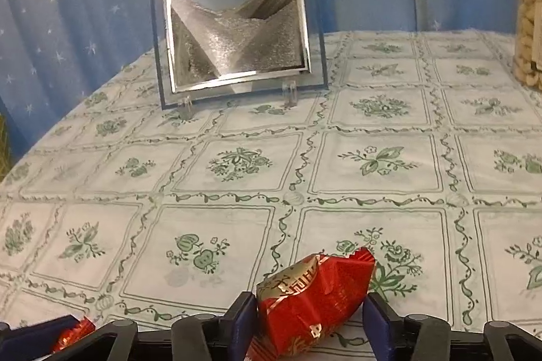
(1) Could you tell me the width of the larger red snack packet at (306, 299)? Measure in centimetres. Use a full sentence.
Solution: The true width of the larger red snack packet at (306, 299) is 2.9 cm.
